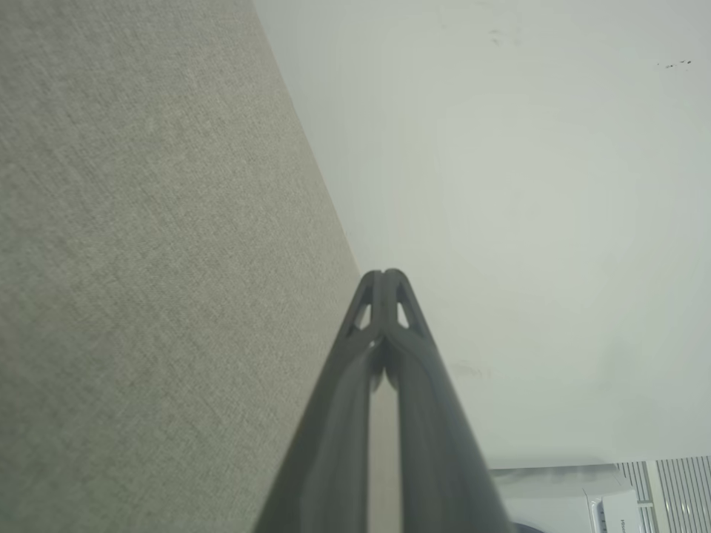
Roughly how far is pixel column 85, row 139 from pixel column 421, row 155 in the actual scene?
[a] 0.87 meters
[b] 1.44 meters
[c] 0.52 meters
[c]
I want to know how far pixel column 511, row 189 is from the camera.
[a] 0.61 meters
[b] 2.58 meters
[c] 1.25 meters
[d] 0.29 meters
[a]
So how far away from us is pixel column 421, row 155 in this picture?
[a] 0.33 meters
[b] 0.60 meters
[b]
Does pixel column 180, row 87 sit beyond the 0.084 meters mark from the camera?
[a] No
[b] Yes
[b]
Ranking pixel column 172, row 163 and pixel column 85, row 139 by distance from the camera, which comes out farther?
[a] pixel column 85, row 139
[b] pixel column 172, row 163
[b]
which is nearer, pixel column 53, row 30 or pixel column 209, row 44
[a] pixel column 53, row 30
[b] pixel column 209, row 44
[a]
